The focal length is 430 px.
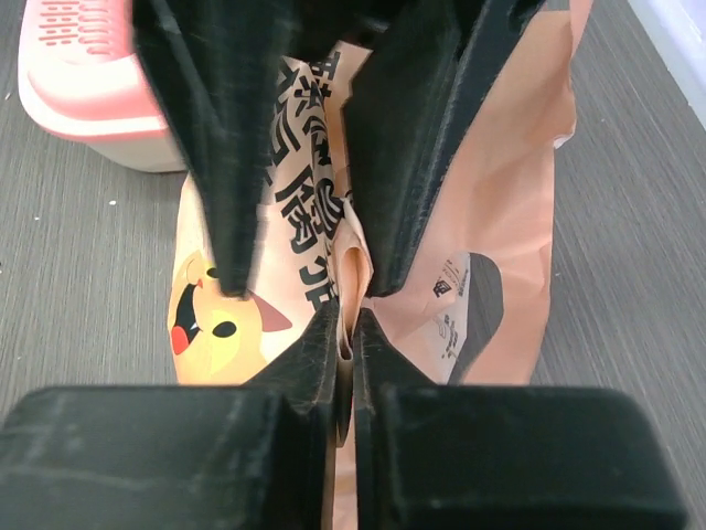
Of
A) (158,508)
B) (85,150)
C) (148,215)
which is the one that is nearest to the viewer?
(158,508)

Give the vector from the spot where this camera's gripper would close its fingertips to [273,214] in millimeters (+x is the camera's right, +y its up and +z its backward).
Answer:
(-28, 37, -14)

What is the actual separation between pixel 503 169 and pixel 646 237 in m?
0.25

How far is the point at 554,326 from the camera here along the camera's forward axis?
0.31m

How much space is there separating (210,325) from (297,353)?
98 mm

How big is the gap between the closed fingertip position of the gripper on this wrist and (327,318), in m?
0.02

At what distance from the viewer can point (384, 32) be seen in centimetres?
12.1

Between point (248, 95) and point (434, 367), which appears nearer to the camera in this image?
point (248, 95)

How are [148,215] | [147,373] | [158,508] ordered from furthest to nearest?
[148,215] > [147,373] > [158,508]

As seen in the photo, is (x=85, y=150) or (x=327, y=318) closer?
(x=327, y=318)

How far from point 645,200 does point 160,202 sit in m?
0.40

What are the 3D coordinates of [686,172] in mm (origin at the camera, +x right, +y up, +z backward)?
(276, 76, -356)

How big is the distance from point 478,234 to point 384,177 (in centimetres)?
6.0

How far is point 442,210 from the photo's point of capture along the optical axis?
0.518 feet

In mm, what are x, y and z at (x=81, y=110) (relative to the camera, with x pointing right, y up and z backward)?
(-179, 100, -280)

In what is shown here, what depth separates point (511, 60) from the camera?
6.06 inches

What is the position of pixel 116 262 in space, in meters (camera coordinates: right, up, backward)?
(-0.186, 0.002, -0.336)

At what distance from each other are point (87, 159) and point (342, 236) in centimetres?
34.3

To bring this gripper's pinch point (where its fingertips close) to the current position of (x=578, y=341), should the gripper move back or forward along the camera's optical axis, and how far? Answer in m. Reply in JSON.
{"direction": "forward", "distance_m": 0.153}

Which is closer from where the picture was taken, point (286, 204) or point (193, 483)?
point (193, 483)

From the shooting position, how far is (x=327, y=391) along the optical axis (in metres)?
0.08

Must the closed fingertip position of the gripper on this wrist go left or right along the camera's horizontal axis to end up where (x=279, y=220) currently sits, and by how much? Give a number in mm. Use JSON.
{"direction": "left", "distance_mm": 25}

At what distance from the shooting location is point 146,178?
367mm

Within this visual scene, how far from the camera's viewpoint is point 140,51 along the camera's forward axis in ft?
0.33

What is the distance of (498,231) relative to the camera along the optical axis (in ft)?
0.54

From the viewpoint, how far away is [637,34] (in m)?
0.42

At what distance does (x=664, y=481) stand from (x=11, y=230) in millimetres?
442
